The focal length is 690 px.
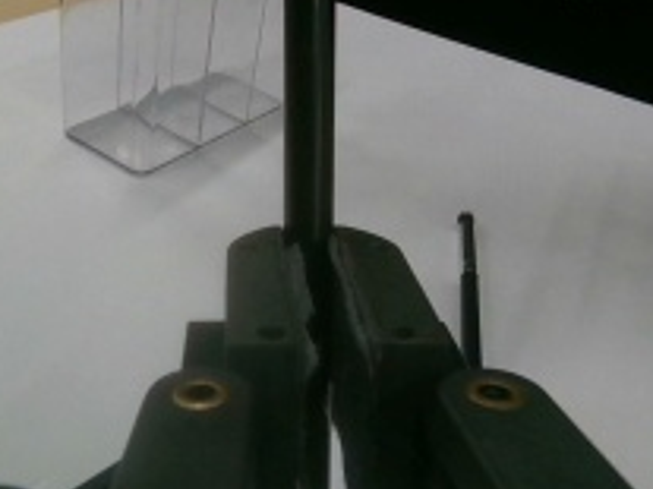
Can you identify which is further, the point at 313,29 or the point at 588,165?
the point at 588,165

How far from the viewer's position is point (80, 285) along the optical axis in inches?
10.10

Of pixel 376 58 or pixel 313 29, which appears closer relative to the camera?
pixel 313 29

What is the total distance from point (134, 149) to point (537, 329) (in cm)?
19.8

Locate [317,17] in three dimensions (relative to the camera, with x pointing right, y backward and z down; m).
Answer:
(-0.001, -0.087, -0.029)

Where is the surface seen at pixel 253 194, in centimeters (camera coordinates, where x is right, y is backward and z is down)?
(-3.6, -33.2, -2.5)

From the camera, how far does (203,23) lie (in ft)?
1.007

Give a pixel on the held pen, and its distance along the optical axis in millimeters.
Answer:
[304, 55], 87 millimeters

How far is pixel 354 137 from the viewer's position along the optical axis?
40.2cm

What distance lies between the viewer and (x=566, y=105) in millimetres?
499

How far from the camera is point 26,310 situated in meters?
0.240

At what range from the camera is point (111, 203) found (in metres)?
0.302

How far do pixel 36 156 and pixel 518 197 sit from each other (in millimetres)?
252

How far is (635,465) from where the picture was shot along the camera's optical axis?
0.816ft

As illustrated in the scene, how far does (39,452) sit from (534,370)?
185 millimetres

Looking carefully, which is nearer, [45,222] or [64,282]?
[64,282]

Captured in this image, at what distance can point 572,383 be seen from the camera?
10.82 inches

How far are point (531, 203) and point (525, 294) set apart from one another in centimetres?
8.4
